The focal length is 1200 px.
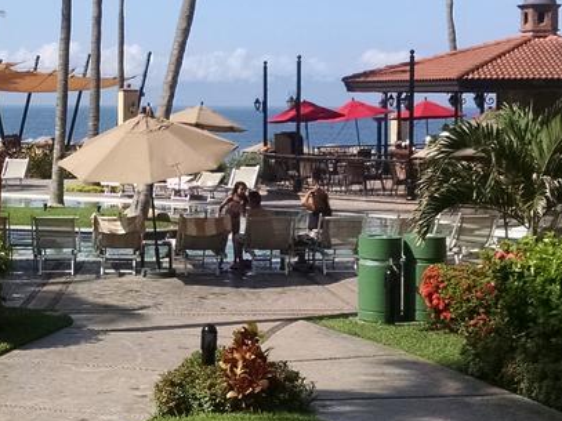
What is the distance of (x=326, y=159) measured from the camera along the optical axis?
3305cm

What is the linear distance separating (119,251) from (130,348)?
7026 millimetres

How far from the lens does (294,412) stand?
8.98m

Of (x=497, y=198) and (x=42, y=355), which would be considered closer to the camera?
(x=42, y=355)

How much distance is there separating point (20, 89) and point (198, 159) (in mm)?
26958

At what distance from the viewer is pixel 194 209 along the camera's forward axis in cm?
2296

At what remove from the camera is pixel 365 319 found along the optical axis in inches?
523

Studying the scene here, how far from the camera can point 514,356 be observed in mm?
10144

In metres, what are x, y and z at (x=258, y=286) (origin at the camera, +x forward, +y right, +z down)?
(16.03, -0.31, 1.00)

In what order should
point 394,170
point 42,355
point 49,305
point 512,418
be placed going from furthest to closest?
1. point 394,170
2. point 49,305
3. point 42,355
4. point 512,418

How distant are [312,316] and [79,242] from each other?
588cm

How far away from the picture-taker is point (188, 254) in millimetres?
18364

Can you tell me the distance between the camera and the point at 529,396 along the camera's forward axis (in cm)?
970

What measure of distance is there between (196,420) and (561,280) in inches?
124

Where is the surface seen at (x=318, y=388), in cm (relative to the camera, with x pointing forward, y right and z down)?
(992, 28, 143)

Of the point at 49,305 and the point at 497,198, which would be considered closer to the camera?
the point at 49,305

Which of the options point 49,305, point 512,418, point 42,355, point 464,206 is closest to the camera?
point 512,418

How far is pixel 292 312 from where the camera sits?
13961 millimetres

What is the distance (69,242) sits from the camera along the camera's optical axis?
16.9 m

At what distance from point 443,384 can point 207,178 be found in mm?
20132

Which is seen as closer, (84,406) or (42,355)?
(84,406)

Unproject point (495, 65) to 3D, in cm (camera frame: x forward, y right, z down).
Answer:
(2765, 477, -329)

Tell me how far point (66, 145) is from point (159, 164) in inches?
614
